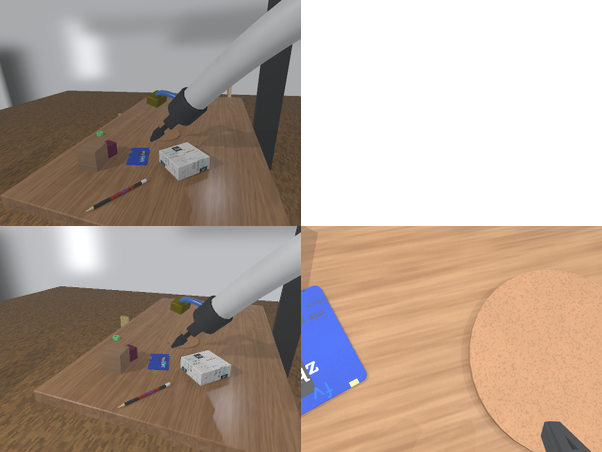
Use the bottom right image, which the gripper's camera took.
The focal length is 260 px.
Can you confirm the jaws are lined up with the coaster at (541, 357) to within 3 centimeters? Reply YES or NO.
NO

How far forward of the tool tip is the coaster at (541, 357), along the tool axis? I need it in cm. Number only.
5.4

